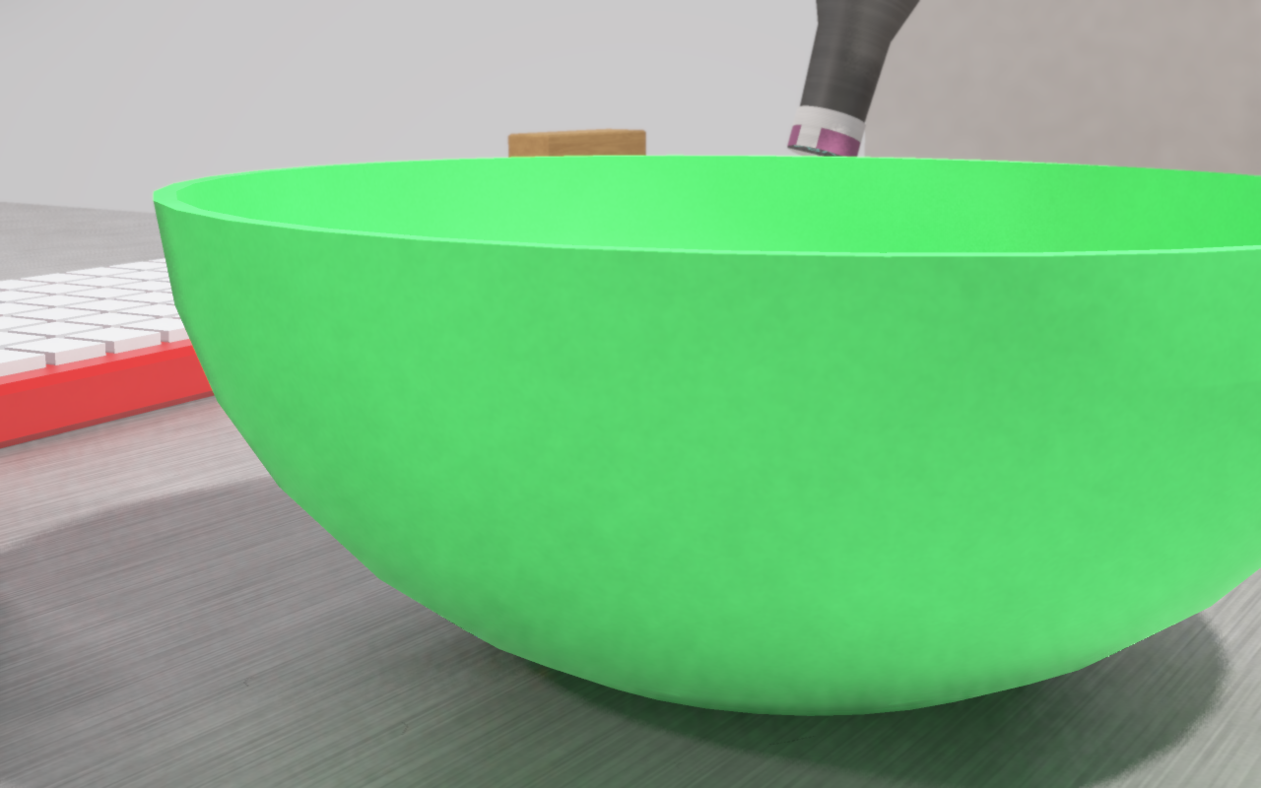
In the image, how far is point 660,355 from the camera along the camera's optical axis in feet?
0.55

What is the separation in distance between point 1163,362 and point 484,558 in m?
0.08

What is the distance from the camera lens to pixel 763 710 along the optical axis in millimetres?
220

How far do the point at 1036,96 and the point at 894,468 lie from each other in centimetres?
454.4

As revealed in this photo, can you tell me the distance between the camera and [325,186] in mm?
292

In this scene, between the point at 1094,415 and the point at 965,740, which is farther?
the point at 965,740

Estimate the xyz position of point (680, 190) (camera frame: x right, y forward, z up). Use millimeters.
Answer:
(10, 335, 40)

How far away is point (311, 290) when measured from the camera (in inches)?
7.27

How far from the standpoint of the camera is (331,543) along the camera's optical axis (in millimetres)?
303

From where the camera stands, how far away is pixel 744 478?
0.17 meters

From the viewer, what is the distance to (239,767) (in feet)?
0.68

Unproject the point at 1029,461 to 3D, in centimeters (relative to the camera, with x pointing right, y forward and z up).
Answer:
(4.0, 17.2, -0.7)

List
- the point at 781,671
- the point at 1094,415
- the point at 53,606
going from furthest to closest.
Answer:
the point at 53,606 → the point at 781,671 → the point at 1094,415

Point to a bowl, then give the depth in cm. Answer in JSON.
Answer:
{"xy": [753, 406], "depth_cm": 16.8}

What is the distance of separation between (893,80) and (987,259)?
5.12m

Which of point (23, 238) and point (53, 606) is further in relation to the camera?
point (23, 238)

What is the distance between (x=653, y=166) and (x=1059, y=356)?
0.576 ft

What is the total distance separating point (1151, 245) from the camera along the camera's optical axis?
30.3cm
